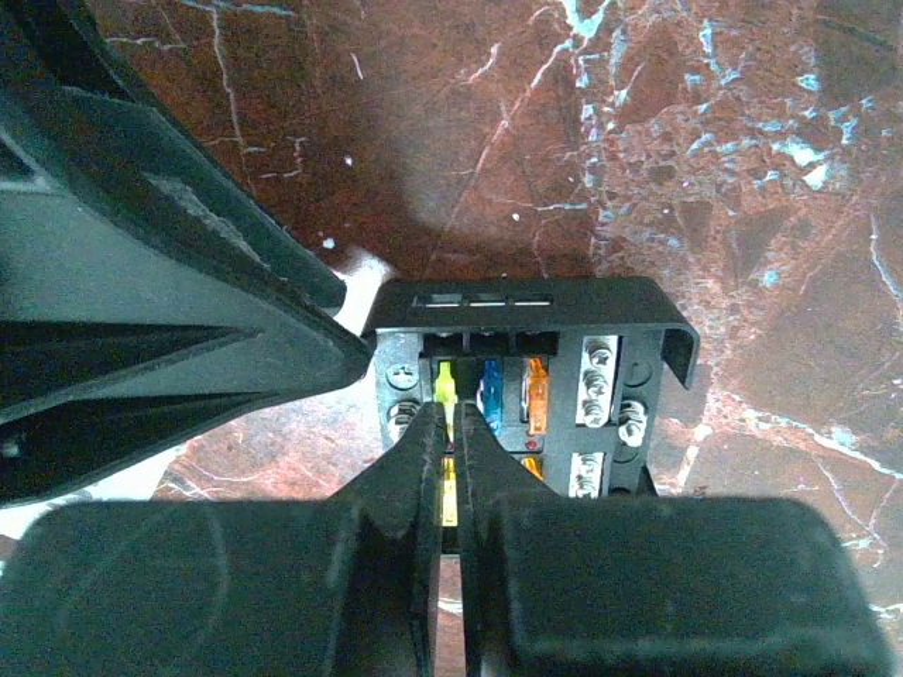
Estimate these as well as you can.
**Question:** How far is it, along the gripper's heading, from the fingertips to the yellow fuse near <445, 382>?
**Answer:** 0.6 centimeters ahead.

